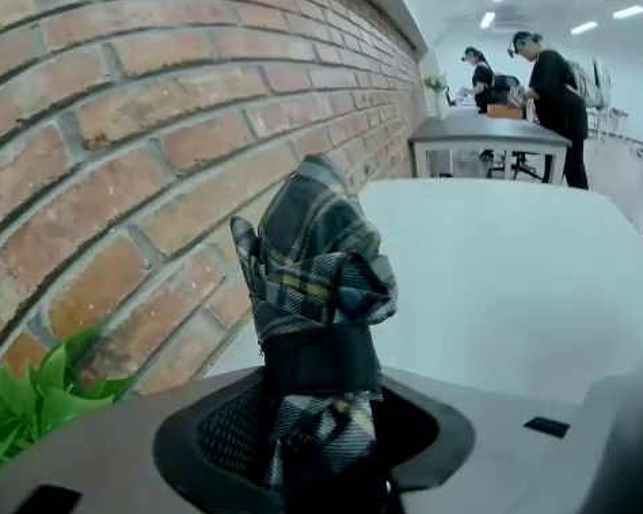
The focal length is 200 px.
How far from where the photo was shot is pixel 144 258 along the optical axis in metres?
0.161

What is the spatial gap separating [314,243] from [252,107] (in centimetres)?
26.0

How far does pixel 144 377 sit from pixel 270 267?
0.712ft

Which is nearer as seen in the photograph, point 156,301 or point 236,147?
point 156,301

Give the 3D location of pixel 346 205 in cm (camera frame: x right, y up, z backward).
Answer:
(1.2, 2.6, -10.0)

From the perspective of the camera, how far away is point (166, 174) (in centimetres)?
16.8

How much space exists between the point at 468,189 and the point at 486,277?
0.258 meters

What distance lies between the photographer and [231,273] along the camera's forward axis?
0.816ft

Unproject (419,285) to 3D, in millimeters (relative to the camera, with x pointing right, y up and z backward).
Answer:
(129, -36, -252)

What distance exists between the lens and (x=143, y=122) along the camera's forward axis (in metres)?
0.139

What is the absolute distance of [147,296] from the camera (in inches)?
6.46

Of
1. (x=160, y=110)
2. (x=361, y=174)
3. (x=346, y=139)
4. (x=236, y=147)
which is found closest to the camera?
(x=160, y=110)

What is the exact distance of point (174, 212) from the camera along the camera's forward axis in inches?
7.15

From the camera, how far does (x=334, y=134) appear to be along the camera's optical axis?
0.405 meters

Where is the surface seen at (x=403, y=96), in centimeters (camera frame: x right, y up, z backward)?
(43.8, 85.3, -90.4)

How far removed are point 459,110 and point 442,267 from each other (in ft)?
11.116

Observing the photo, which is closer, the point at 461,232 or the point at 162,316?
the point at 162,316

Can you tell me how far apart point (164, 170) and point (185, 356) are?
20.9 centimetres

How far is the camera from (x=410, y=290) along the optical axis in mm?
251

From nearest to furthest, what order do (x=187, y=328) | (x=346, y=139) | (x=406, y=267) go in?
(x=187, y=328) → (x=406, y=267) → (x=346, y=139)

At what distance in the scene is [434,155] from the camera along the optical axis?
1768 millimetres

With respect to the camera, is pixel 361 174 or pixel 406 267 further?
pixel 361 174

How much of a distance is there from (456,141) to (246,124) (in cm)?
104.7
